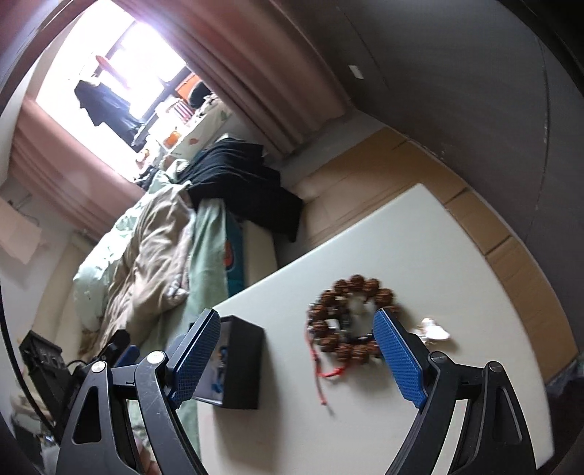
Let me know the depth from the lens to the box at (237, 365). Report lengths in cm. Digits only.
23.2
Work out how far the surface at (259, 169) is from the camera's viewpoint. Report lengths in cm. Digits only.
105.3
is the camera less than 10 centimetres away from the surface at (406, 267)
No.
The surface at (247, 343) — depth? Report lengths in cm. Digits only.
26.0
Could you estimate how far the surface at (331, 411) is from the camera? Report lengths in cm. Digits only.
18.3
